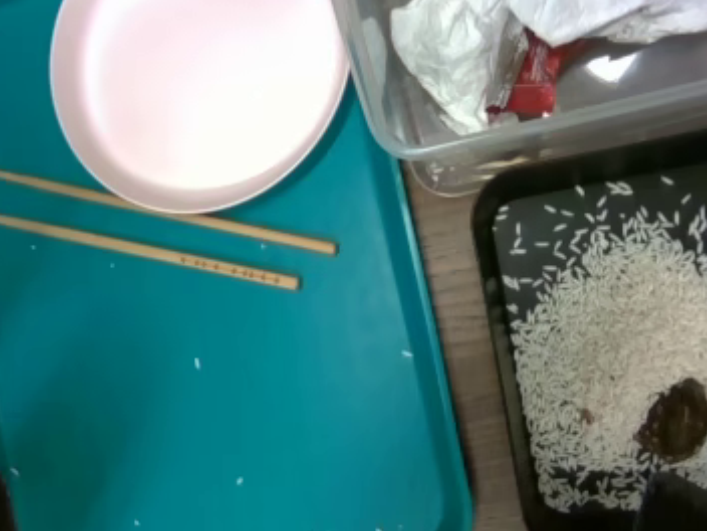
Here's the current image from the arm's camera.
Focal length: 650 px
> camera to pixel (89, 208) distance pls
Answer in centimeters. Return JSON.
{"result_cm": 40}
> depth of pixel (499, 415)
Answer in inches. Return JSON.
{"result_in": 14}
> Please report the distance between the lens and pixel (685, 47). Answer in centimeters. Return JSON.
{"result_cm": 33}
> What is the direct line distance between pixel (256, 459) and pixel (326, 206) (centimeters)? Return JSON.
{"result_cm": 15}
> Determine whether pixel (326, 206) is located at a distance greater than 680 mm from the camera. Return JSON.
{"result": false}
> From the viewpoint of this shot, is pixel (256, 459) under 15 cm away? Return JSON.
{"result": false}
